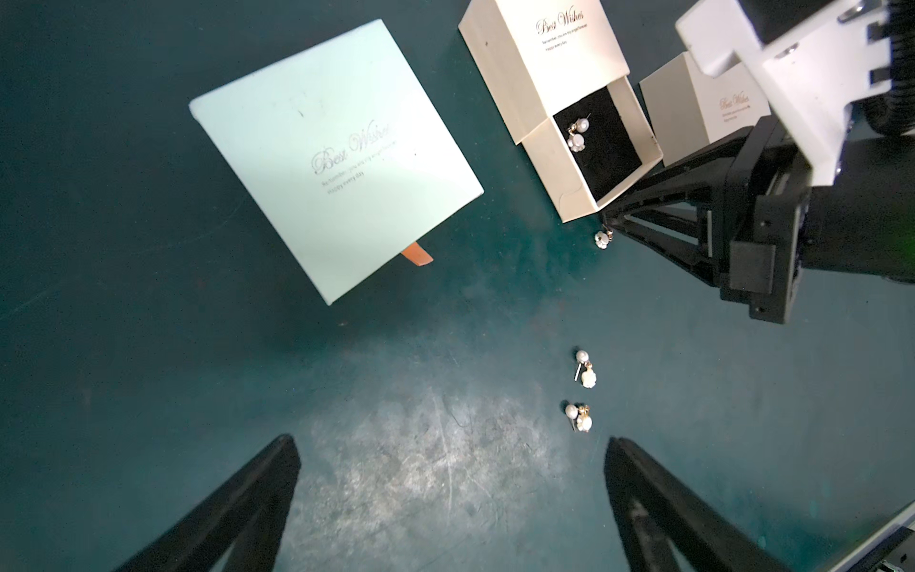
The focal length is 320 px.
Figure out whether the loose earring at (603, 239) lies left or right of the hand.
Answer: right
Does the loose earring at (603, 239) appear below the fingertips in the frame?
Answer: no
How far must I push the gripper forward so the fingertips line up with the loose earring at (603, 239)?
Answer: 154 mm
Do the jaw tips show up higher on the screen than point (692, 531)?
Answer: yes
